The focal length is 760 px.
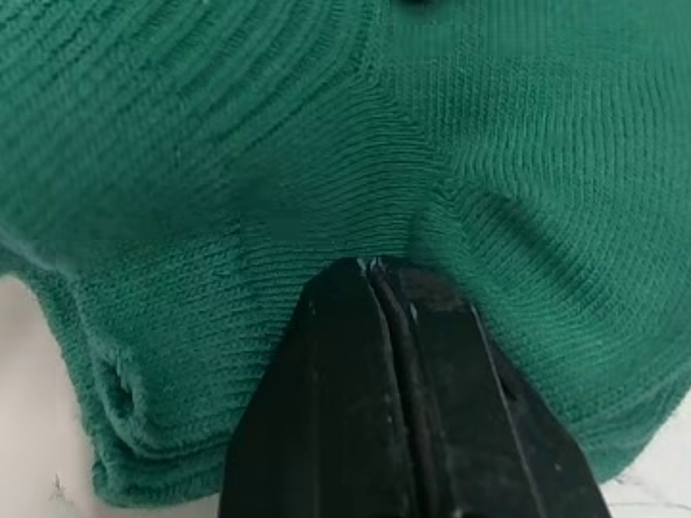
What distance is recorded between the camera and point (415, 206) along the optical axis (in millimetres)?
95

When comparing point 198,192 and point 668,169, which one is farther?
point 668,169

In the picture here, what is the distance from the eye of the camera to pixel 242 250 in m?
0.082

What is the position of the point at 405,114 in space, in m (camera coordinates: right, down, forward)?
(0.007, -0.017, 0.091)

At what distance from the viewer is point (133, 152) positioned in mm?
67

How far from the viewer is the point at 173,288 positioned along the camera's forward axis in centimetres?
7.7

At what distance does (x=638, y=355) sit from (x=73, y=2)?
0.072 metres

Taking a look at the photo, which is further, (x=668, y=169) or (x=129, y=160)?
(x=668, y=169)

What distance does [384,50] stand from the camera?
8.7 centimetres

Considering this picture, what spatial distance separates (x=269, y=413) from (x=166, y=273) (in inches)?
0.68

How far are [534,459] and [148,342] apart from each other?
0.122ft

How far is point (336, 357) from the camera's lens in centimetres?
7.3

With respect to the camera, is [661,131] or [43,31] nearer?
[43,31]

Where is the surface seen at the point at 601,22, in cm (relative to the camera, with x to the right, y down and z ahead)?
(3.3, -3.0, 9.8)

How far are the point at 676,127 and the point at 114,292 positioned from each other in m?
0.071

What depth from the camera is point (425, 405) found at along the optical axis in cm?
6.6

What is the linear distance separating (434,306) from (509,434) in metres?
0.021

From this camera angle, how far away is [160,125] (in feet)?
0.226

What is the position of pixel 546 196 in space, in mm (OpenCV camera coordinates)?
(23, -7, 92)

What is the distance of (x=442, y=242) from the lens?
9.5cm
